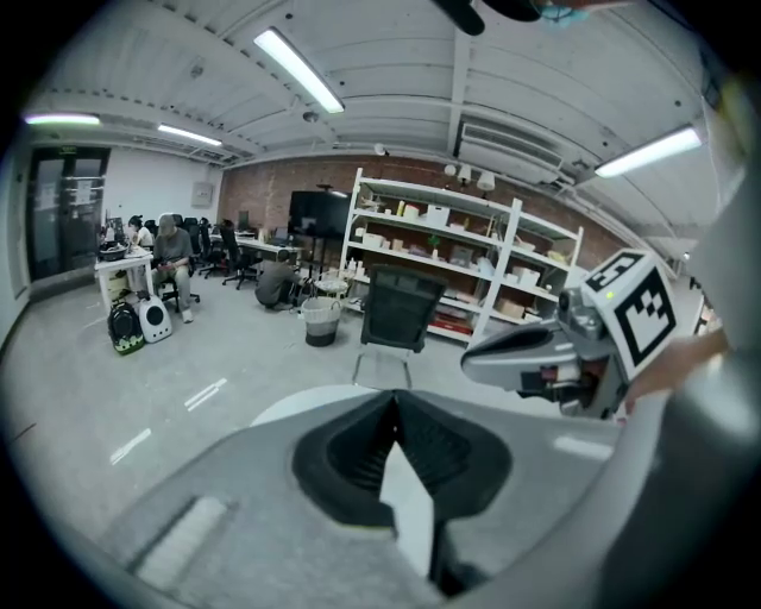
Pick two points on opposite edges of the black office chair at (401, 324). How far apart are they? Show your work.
Physical size ≈ 46.8 cm
Edges: (364, 311), (426, 334)
Size in pixels = √((426 − 364)² + (334 − 311)²) = 66 px
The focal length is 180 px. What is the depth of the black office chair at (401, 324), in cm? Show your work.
Depth = focal length × physical size ÷ size in pixels = 180 × 46.8 ÷ 66 = 127.6 cm
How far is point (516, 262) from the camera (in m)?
2.277
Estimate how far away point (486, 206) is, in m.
1.796
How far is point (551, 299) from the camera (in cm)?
180.1
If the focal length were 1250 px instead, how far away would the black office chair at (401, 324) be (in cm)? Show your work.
Depth = focal length × physical size ÷ size in pixels = 1250 × 46.8 ÷ 66 = 886.4 cm
